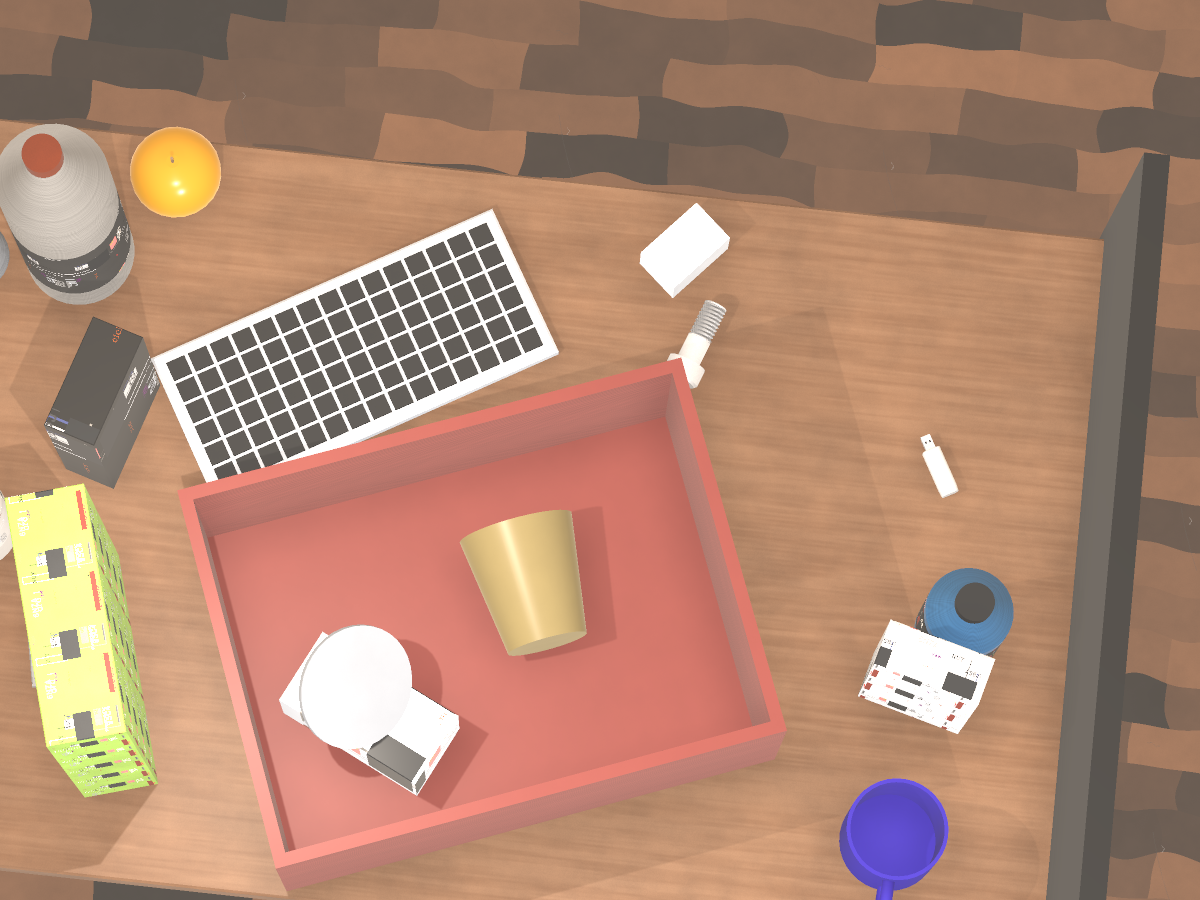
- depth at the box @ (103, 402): 3.5 m
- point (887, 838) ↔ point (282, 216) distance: 0.7 m
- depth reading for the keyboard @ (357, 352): 3.7 m
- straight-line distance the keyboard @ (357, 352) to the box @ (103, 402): 0.3 m
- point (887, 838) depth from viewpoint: 3.7 m
